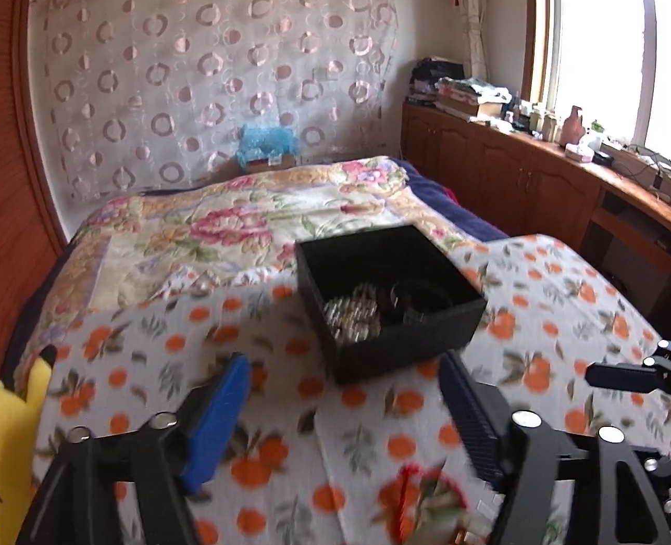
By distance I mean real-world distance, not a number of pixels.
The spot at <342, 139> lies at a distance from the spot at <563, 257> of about 1.90 m.
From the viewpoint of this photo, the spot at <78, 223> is 1.64 m away.
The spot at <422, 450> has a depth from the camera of 0.19 m.
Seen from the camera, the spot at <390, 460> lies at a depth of 0.19 m.
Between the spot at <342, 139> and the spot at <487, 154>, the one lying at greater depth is the spot at <342, 139>.
